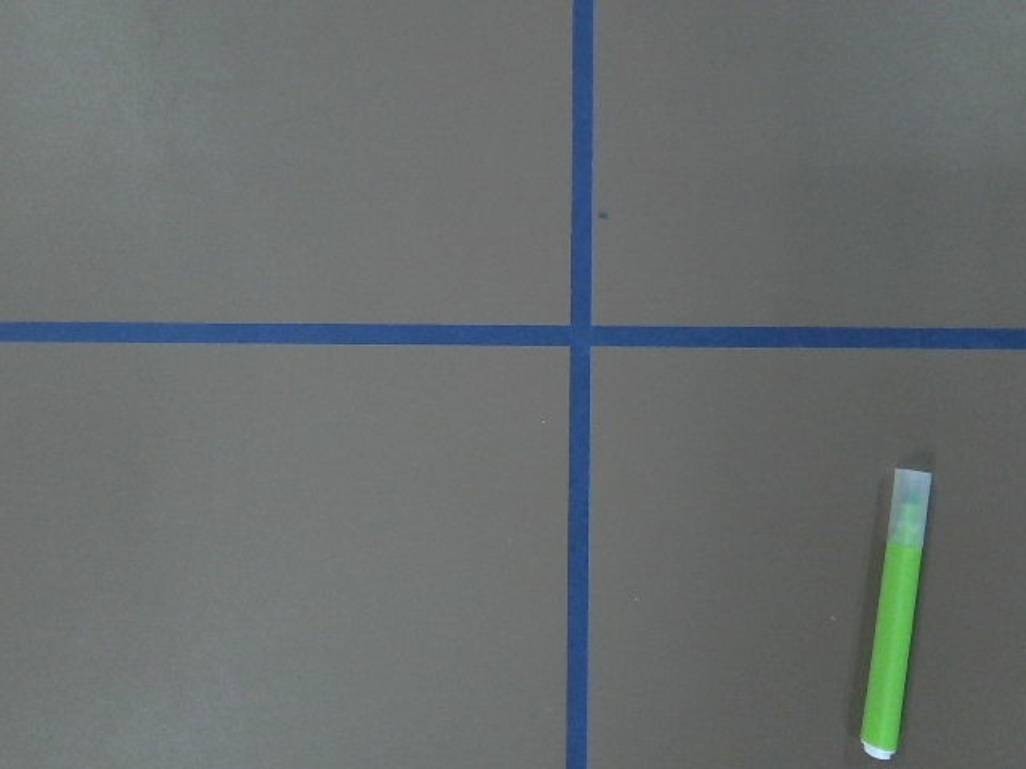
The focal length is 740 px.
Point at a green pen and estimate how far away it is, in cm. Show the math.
Position in the image: (892, 619)
Opposite edges: (876, 611), (914, 616)
Size in pixels = √((914 − 876)² + (616 − 611)²) = 38 px
True size ≈ 1.7 cm
Distance from the camera = focal length × true size ÷ size in pixels = 740 × 1.7 ÷ 38 = 33.1 cm
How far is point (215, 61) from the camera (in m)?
0.372
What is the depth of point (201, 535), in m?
0.369
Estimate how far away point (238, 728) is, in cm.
36.9
